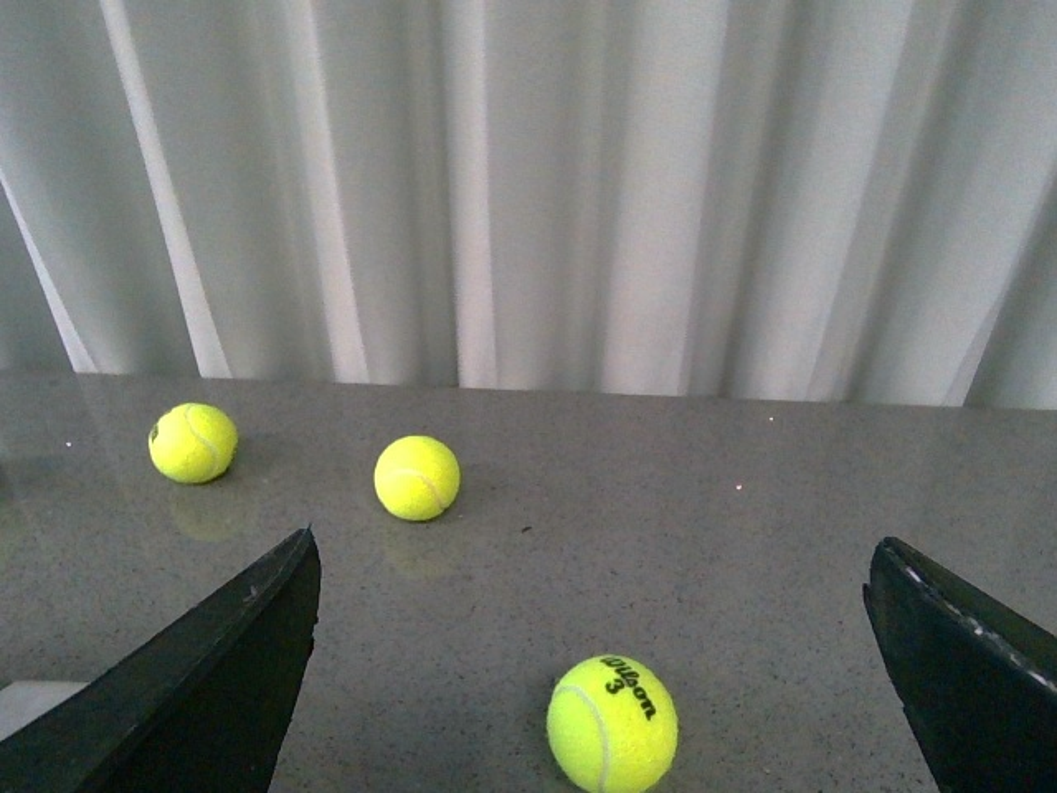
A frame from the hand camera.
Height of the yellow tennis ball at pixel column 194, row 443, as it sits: 6 centimetres.
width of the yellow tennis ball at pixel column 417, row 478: 7 centimetres.
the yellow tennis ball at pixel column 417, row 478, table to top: 6 centimetres.
